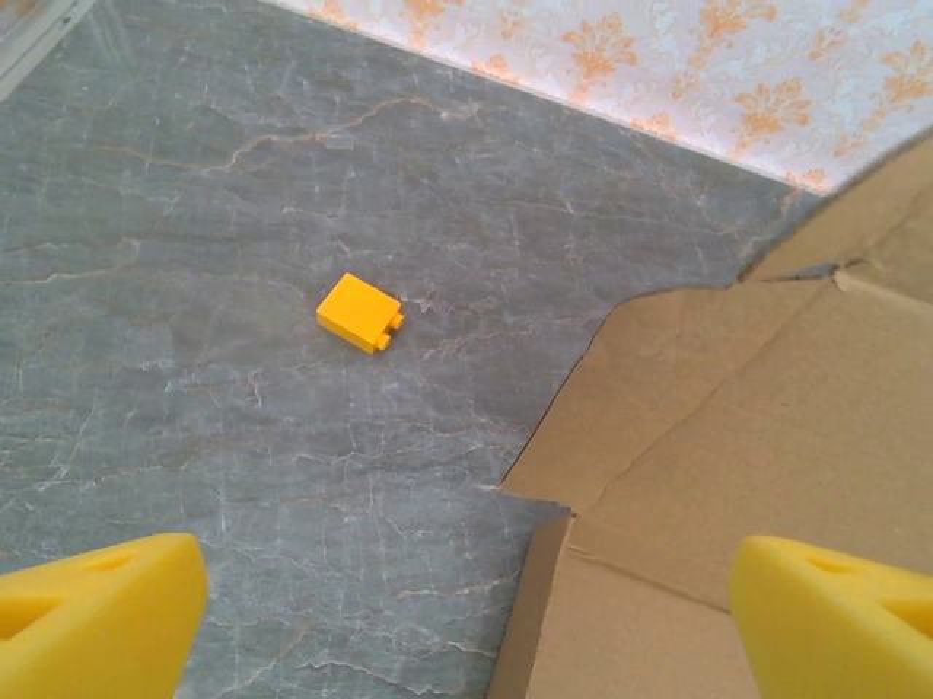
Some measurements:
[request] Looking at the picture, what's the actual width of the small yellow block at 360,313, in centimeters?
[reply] Something like 4.1 centimeters.
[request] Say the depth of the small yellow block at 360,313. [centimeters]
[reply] Maybe 32.8 centimeters.
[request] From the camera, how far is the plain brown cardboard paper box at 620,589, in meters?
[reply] It's about 0.302 meters away.
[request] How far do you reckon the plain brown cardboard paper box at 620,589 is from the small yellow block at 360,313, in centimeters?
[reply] approx 20.6 centimeters
